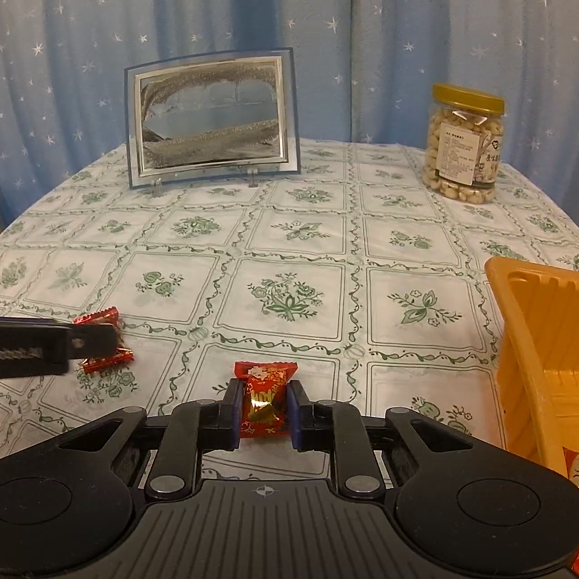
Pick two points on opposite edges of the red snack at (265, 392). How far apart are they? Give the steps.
True size ≈ 3.3 cm
Edge pixels: (265, 363), (265, 436)
Size in pixels = 436 − 363 = 73 px
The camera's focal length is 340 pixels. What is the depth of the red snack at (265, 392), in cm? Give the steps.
Depth = focal length × true size / size in pixels = 340 × 3.3 / 73 = 15.4 cm
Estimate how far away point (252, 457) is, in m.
0.15
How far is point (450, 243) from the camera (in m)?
0.27
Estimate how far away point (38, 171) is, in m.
0.79
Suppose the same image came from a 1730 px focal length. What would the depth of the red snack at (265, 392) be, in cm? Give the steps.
Depth = focal length × true size / size in pixels = 1730 × 3.3 / 73 = 78.2 cm
